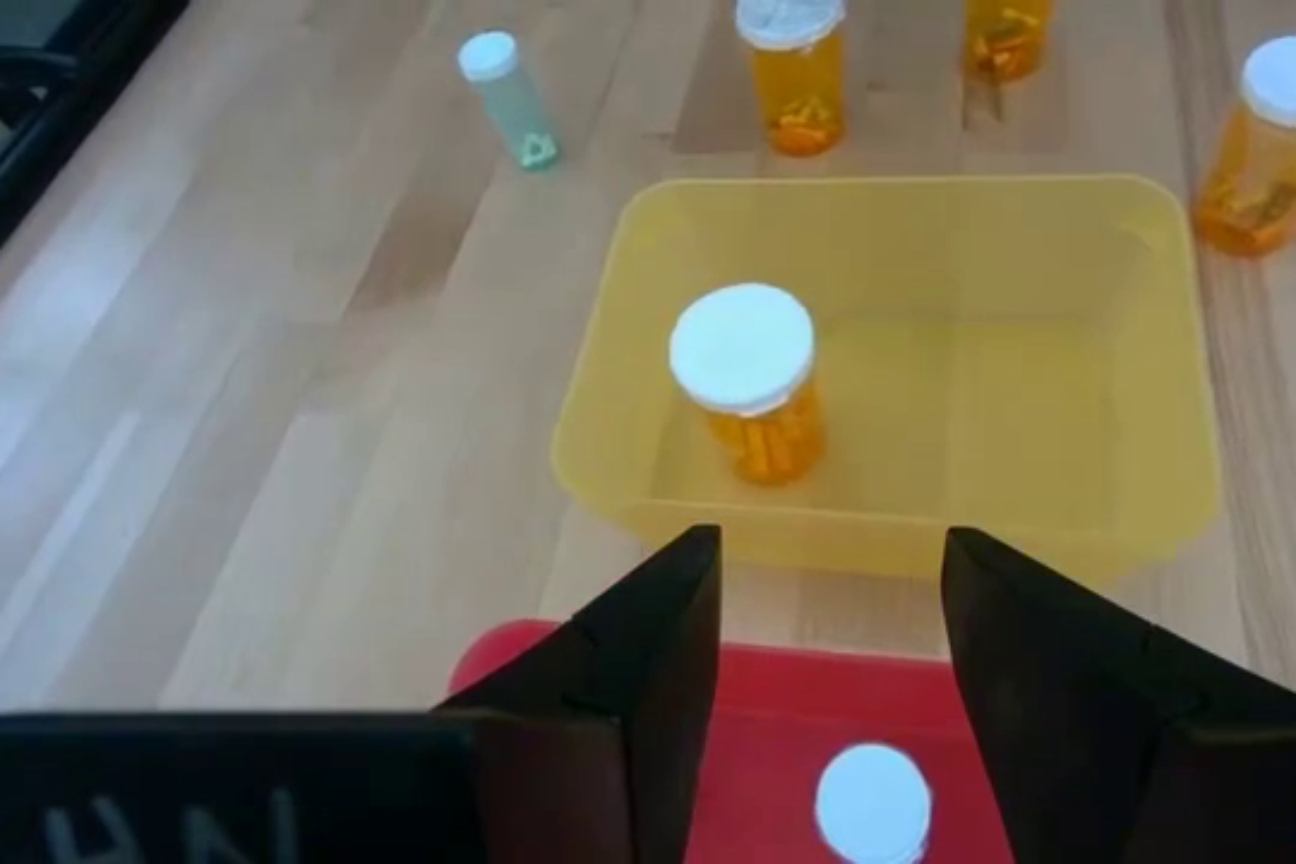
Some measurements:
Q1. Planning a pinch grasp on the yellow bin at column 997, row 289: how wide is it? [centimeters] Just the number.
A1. 13.3

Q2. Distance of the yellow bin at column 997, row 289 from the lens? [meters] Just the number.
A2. 0.296

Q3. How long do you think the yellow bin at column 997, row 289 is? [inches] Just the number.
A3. 7.3

